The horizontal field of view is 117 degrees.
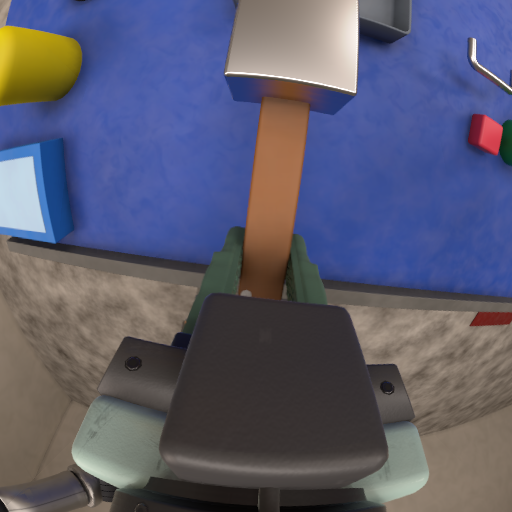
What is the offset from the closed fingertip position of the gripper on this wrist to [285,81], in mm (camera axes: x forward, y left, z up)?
(-79, -6, 65)

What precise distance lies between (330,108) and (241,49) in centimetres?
5.6

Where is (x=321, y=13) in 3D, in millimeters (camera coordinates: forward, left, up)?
(75, -31, 114)

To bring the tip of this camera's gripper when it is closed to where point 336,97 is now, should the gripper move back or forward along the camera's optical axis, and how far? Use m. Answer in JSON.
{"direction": "back", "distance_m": 0.072}

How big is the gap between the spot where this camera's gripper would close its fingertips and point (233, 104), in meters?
0.231

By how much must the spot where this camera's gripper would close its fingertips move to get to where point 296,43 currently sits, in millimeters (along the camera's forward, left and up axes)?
(-86, -12, 84)

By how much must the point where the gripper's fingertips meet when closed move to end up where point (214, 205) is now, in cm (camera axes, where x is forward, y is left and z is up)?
(19.7, 6.8, 6.6)

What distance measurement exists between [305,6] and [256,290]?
0.155 m

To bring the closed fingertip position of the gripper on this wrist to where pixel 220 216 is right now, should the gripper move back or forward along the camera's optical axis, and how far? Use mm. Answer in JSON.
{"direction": "forward", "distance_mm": 206}

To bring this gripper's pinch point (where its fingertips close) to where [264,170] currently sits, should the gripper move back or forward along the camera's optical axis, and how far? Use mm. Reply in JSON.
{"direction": "back", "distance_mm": 45}

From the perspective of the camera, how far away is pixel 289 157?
4.77 inches

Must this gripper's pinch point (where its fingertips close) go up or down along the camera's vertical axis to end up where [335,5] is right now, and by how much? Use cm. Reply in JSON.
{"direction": "up", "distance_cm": 11.2}

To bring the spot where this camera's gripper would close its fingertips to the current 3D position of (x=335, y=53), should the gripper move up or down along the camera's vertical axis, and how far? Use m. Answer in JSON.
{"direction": "up", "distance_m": 0.081}

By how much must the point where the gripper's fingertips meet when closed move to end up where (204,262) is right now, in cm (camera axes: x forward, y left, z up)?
(24.8, 9.3, -2.1)

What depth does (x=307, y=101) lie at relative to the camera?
0.360ft

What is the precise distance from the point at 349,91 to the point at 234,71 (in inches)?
2.00

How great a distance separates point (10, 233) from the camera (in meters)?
0.343

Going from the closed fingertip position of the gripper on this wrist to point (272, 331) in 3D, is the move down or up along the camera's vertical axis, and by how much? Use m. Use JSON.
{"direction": "down", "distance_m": 0.023}

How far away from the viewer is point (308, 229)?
0.376m

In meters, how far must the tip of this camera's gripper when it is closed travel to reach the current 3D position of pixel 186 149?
0.236
